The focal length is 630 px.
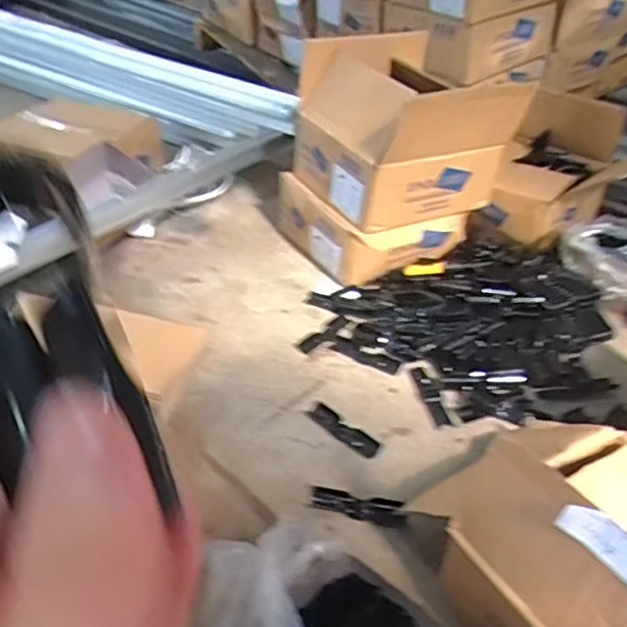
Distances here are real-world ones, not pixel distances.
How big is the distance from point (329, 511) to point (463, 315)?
1.398 ft

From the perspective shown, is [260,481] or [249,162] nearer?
[260,481]

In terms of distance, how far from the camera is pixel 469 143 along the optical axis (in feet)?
3.972

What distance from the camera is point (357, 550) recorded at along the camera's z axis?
31.33 inches

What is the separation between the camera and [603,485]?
0.773 m

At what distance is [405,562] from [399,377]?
1.059ft

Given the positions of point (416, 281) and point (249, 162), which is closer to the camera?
point (416, 281)

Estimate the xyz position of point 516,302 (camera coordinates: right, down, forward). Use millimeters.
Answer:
(354, -19, 1104)

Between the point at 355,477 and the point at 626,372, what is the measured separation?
0.507 meters

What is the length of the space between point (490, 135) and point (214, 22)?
47.61 inches

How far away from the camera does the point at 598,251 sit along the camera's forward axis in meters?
1.173

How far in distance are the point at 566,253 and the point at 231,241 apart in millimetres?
673

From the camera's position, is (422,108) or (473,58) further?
(473,58)

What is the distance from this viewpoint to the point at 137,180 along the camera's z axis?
1.330 meters

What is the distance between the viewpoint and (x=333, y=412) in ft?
3.149

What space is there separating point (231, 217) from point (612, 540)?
3.544 ft

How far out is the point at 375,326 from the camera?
111.5cm

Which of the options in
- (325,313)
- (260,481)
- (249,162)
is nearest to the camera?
(260,481)

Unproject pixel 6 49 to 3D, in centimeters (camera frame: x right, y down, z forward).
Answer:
(-95.1, -81.6, 196.6)

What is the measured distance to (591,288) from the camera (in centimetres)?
116.4

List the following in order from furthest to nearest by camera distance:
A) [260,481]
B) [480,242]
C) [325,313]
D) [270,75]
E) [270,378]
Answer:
1. [270,75]
2. [480,242]
3. [325,313]
4. [270,378]
5. [260,481]

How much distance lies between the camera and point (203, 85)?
1571mm

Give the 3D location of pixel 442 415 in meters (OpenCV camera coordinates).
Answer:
(0.195, 0.156, 0.965)
